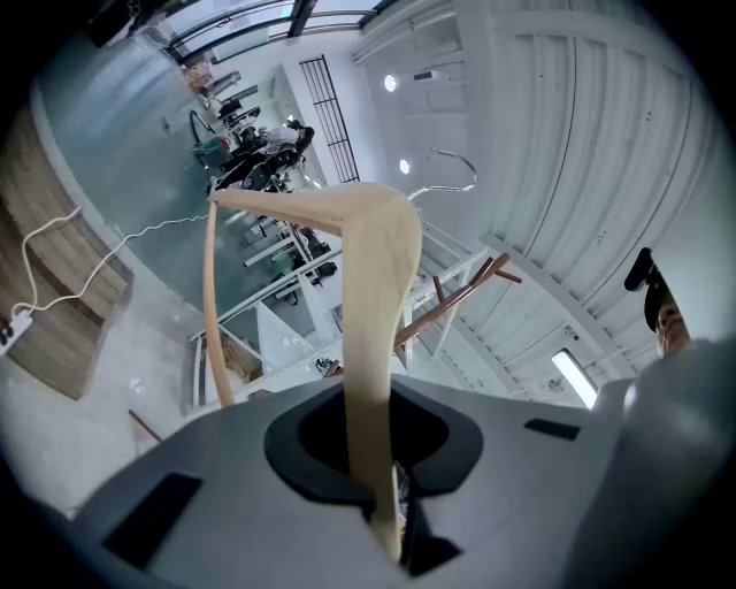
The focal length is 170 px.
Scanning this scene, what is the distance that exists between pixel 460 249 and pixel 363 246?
99.3 cm

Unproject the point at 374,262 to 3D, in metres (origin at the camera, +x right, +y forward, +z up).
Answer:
(0.002, 0.087, 0.016)

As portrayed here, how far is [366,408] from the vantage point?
0.258 feet

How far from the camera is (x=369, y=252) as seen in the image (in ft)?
0.29

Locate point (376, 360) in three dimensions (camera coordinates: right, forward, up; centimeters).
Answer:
(0.4, 8.2, -3.3)

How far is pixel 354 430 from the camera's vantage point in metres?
0.08

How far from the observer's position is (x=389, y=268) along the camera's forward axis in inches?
3.45

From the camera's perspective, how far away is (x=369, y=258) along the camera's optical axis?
0.287ft

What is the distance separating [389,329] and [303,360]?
754 millimetres

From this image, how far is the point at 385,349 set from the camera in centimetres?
8.3

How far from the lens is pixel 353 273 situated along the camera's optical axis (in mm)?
85

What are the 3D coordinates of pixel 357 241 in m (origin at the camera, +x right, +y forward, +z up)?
(-0.006, 0.088, 0.027)

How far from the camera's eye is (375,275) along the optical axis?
8.6 cm

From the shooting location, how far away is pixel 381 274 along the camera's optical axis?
87 mm

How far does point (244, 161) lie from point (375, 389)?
100.27 inches

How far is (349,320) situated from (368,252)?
0.117 feet
